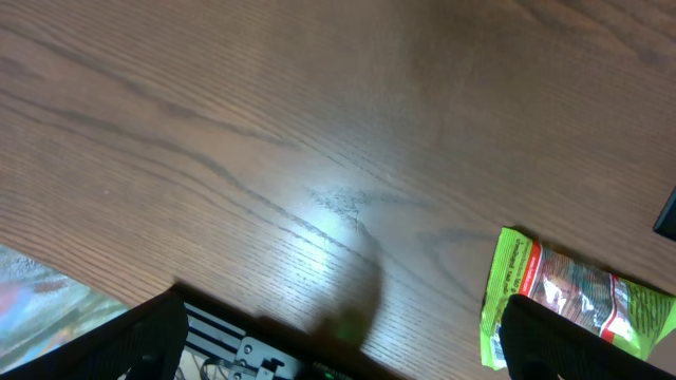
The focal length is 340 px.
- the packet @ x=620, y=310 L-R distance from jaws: 24 cm to the right
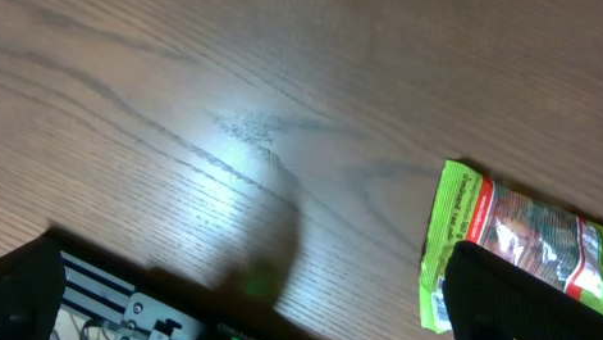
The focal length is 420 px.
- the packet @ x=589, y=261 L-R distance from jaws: 24 cm to the right
